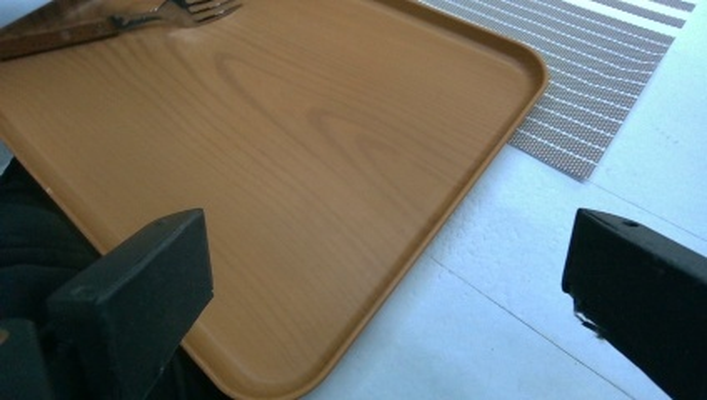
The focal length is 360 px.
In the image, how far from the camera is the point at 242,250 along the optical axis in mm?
192

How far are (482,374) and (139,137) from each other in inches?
9.65

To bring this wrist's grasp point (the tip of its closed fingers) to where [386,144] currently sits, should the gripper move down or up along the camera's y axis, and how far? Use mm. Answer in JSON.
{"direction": "up", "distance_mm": 40}

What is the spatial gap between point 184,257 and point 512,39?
9.83 inches

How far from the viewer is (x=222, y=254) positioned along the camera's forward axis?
0.630ft

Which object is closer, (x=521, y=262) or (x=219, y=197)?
(x=521, y=262)

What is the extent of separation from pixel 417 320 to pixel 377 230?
0.161ft

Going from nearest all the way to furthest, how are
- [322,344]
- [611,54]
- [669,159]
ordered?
1. [322,344]
2. [669,159]
3. [611,54]

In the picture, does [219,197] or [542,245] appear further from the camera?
[219,197]

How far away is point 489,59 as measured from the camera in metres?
0.25

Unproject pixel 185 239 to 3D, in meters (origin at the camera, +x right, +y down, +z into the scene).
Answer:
(-0.037, 0.009, 0.079)

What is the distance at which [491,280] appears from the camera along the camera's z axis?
0.583 ft

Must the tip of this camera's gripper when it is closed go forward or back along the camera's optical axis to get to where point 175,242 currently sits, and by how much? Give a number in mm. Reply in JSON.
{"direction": "back", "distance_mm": 37}

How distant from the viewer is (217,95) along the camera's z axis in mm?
253

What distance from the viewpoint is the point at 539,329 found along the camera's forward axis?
16.6 cm

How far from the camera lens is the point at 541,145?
213 millimetres

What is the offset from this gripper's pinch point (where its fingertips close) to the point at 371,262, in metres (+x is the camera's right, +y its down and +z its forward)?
(0.000, 0.025, 0.071)

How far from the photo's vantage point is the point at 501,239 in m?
0.19

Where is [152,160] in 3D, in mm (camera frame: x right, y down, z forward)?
(-127, -24, 228)

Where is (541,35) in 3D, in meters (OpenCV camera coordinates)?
(0.136, -0.119, 0.261)

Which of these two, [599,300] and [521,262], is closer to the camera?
[599,300]

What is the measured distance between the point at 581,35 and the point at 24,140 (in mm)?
396

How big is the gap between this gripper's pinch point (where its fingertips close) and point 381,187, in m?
0.09

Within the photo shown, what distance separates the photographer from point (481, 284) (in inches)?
6.99

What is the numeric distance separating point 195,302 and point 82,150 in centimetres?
21.7

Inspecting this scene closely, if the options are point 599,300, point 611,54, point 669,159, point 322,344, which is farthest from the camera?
point 611,54
